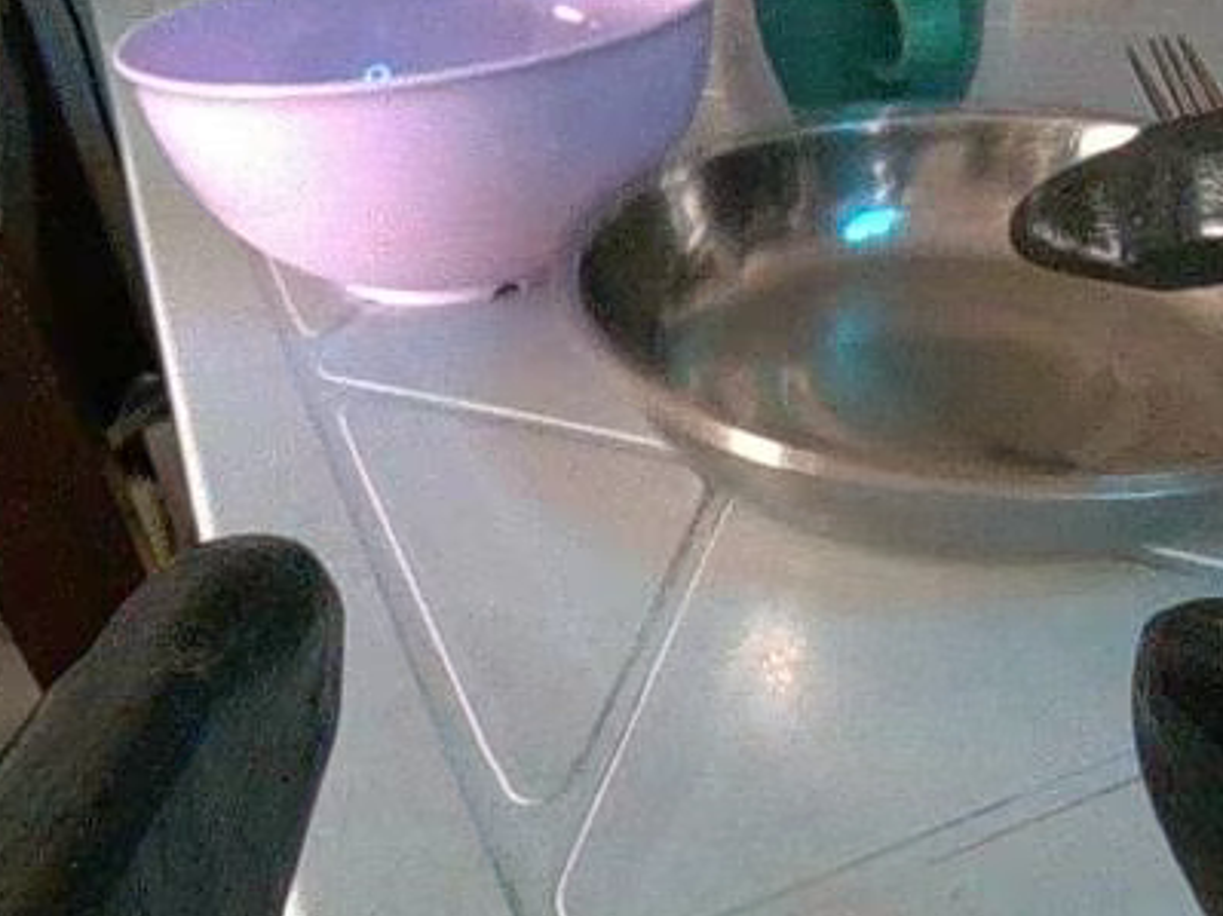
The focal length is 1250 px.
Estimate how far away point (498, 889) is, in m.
0.162
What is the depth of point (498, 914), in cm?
15.9
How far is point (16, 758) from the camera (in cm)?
6.9
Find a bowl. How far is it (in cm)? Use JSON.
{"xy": [412, 121], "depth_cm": 24.1}
